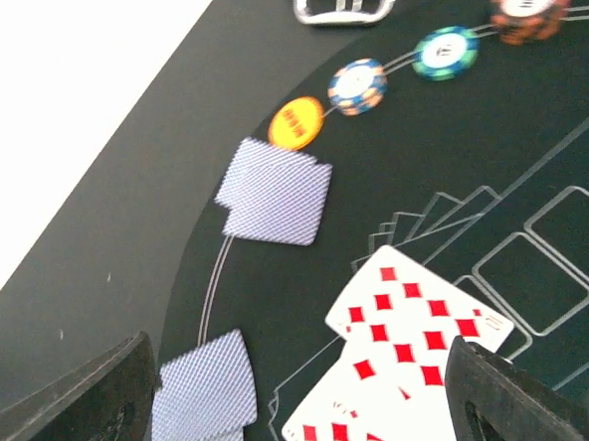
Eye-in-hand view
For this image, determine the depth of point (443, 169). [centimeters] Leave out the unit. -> 24.3
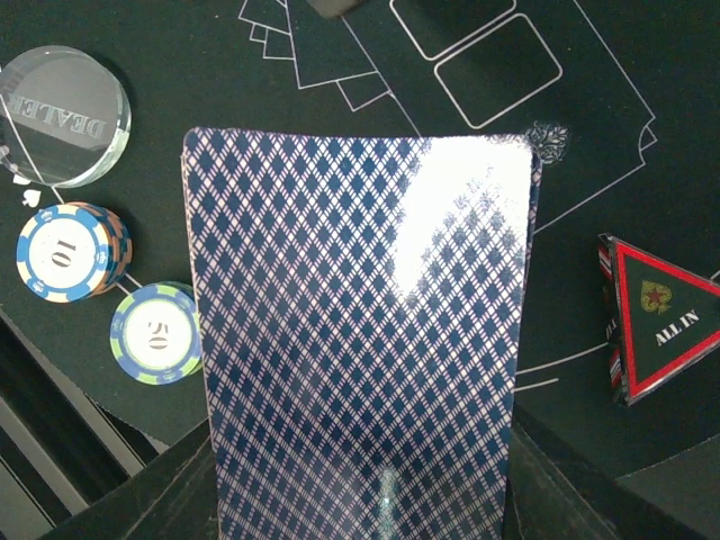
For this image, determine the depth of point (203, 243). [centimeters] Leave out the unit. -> 6.9
